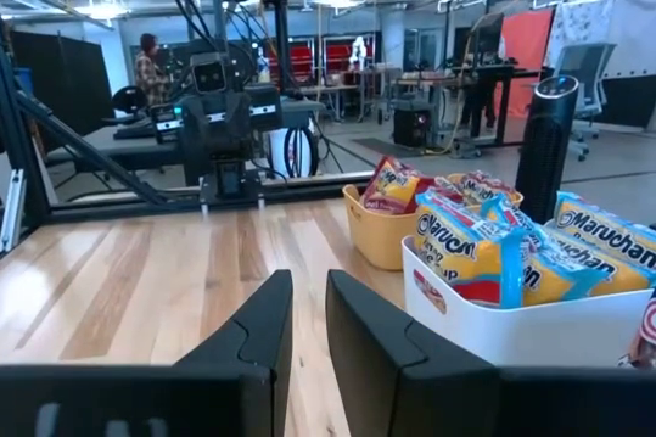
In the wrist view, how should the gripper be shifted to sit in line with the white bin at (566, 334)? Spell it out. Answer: right by seven inches, down by four inches
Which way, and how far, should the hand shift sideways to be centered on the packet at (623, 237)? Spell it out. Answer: right by nine inches
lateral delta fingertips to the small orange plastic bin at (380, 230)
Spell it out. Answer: right by five inches
